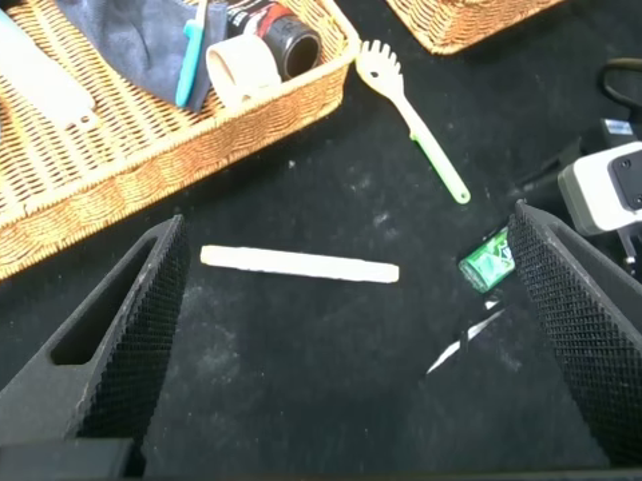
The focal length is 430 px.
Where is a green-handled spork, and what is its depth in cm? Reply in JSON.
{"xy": [377, 64], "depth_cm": 41.4}
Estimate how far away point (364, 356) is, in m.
0.32
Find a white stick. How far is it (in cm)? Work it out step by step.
Position in the image: (237, 258)
Edge pixels: (201, 254), (397, 274)
Apparent size = sqrt((397 - 201)^2 + (274 - 254)^2) = 197 px
Real size: about 15.3 cm
Distance = focal length * real size / apparent size = 430 * 15.3 / 197 = 33.4 cm
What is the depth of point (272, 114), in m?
0.34
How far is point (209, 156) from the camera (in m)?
0.34
